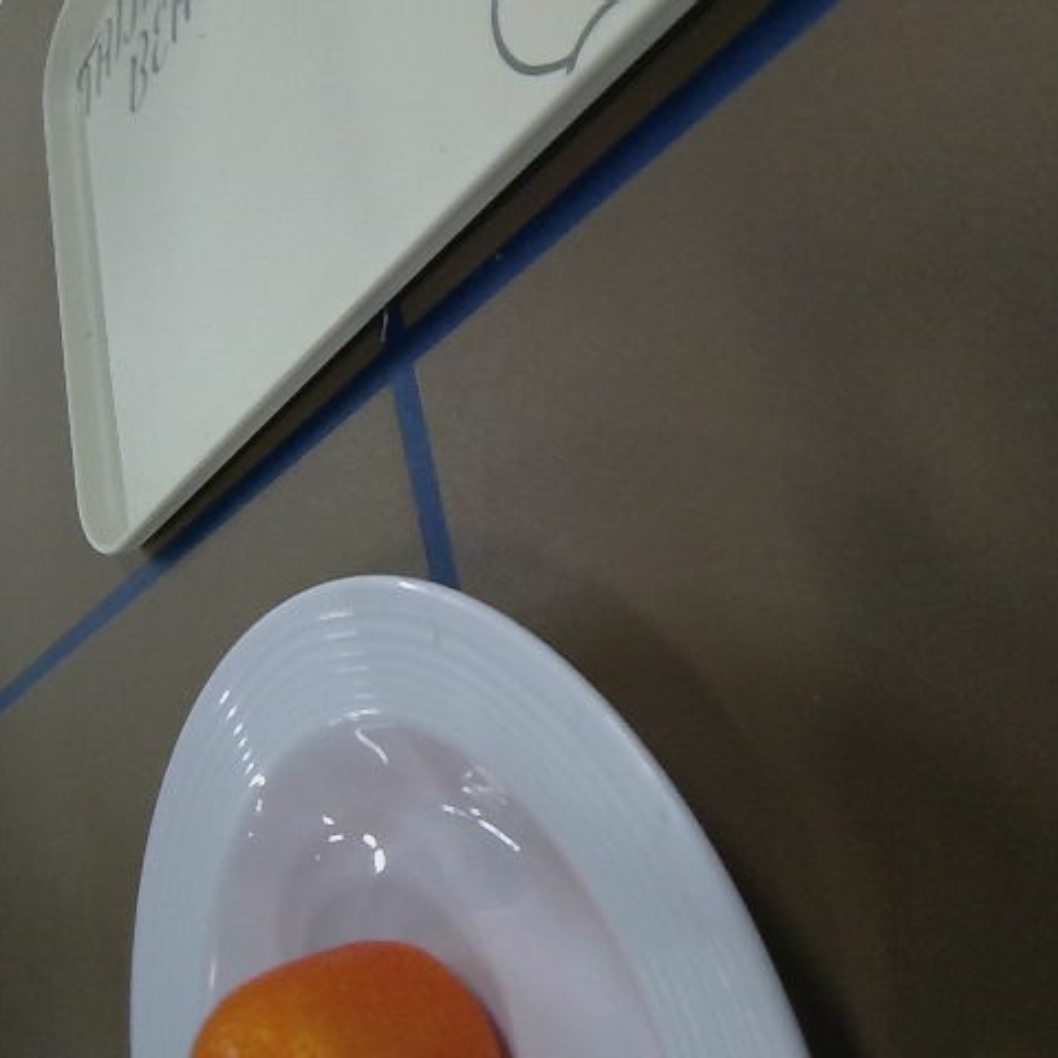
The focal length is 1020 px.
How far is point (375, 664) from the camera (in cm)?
21.5
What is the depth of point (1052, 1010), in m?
0.143
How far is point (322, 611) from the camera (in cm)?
22.7
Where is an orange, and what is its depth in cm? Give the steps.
Position in the image: (371, 997)
Edges: (223, 999), (477, 999)
Size in pixels = 477 - 223 = 254 px
Actual size ≈ 5.2 cm
Depth = focal length * actual size / size in pixels = 1020 * 5.2 / 254 = 20.9 cm
